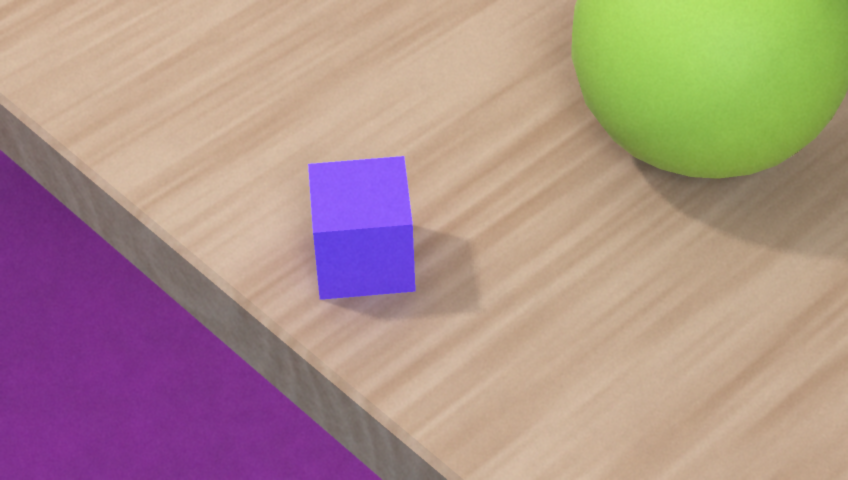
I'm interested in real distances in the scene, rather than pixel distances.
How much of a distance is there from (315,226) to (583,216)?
0.275 feet

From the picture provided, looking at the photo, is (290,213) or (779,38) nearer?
(779,38)

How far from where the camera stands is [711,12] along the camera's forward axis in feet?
1.603

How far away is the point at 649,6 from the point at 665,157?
0.145 feet

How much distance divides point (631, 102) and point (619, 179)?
0.043m

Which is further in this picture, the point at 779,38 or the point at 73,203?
the point at 73,203

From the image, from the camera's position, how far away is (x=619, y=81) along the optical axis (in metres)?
0.504

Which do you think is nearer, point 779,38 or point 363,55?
point 779,38

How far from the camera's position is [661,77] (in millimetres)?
495

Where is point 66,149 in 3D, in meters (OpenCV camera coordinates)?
(-0.108, -0.027, 0.558)

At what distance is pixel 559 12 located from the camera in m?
0.596

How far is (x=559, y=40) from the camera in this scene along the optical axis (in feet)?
1.924

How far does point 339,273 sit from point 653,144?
3.69 inches

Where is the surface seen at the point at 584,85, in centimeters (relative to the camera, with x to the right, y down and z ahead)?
(4.5, -4.4, 52.1)

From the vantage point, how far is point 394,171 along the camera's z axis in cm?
50.8

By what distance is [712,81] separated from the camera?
1.611 ft

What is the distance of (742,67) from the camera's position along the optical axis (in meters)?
0.489

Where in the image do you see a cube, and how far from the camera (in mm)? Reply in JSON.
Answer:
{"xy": [362, 227], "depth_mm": 494}
